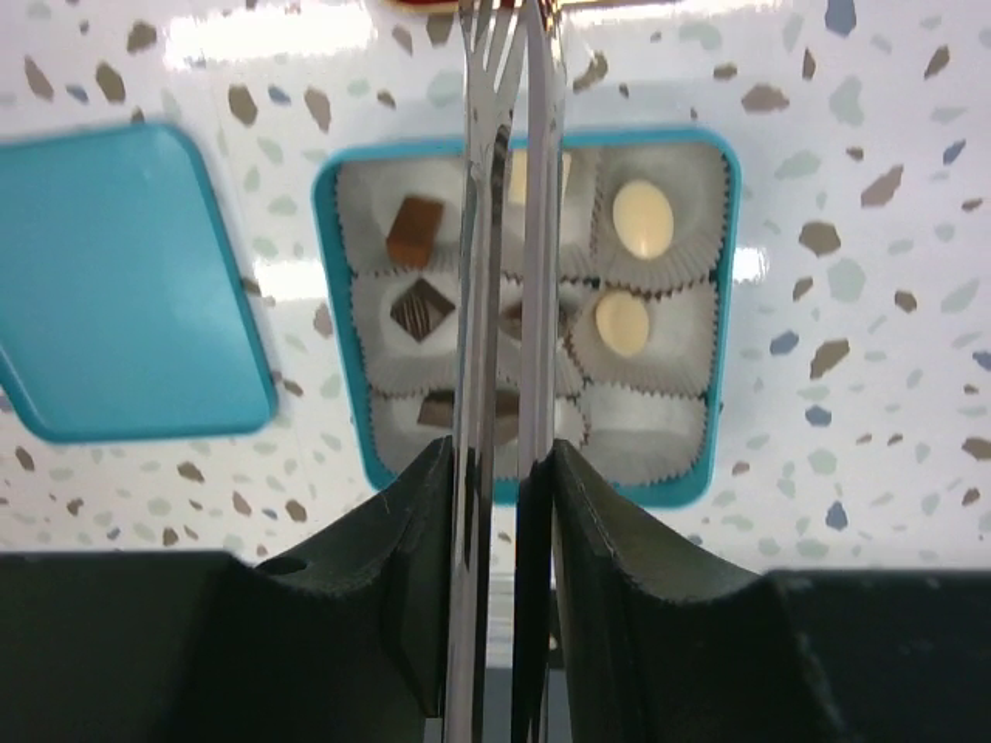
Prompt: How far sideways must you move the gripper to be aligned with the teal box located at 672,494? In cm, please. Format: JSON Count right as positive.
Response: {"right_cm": 9.0}

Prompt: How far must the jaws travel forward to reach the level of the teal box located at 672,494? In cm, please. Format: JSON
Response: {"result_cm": 8.1}

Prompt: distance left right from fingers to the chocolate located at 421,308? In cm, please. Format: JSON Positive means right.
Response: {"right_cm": -4.5}

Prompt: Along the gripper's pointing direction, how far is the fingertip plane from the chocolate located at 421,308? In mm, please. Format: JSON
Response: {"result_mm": 157}

